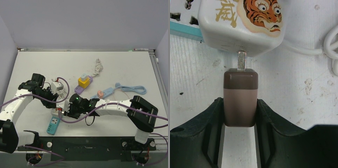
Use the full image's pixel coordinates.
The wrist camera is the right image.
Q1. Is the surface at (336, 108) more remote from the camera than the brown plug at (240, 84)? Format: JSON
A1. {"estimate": true}

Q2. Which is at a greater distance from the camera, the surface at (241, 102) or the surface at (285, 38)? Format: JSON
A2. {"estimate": "surface at (285, 38)"}

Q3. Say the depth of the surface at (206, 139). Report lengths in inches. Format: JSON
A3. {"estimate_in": 2.9}

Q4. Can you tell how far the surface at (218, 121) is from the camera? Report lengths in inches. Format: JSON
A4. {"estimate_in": 4.4}

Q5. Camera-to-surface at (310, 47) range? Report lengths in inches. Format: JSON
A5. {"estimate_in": 7.9}

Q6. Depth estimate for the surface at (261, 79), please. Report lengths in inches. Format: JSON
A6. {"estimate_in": 7.6}

